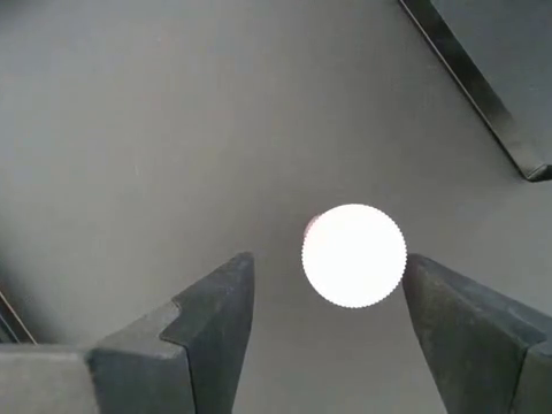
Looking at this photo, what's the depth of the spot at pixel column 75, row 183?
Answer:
16.4 centimeters
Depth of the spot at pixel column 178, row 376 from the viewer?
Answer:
5.6 centimeters
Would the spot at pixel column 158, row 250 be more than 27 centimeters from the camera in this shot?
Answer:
no
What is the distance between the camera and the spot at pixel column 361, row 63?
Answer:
16.3 centimeters
